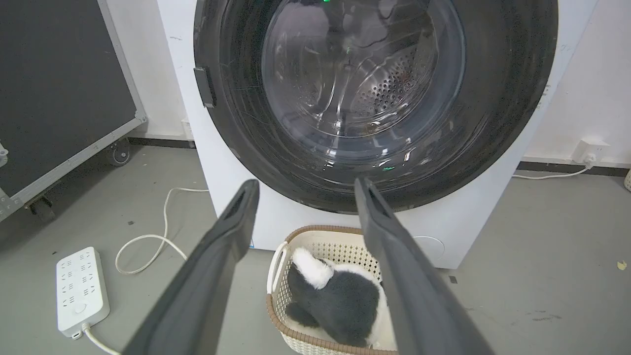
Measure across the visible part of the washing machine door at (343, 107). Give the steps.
True size ≈ 48.0 cm
Edges: (206, 107), (536, 107)
Apparent size = 536 - 206 = 330 px
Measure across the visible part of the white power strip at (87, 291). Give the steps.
True size ≈ 11.6 cm
Edges: (56, 298), (105, 288)
Apparent size = sqrt((105 - 56)^2 + (298 - 288)^2) = 50 px
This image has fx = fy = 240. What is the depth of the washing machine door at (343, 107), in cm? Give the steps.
Depth = focal length * true size / apparent size = 240 * 48.0 / 330 = 34.9 cm
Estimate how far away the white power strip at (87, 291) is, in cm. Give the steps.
Depth = focal length * true size / apparent size = 240 * 11.6 / 50 = 55.7 cm
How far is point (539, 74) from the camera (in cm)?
29.1
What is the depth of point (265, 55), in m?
0.39
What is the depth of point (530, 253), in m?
0.66
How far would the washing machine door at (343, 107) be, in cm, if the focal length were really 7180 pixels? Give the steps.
Depth = focal length * true size / apparent size = 7180 * 48.0 / 330 = 1044.4 cm
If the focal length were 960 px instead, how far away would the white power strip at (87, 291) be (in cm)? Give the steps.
Depth = focal length * true size / apparent size = 960 * 11.6 / 50 = 222.7 cm
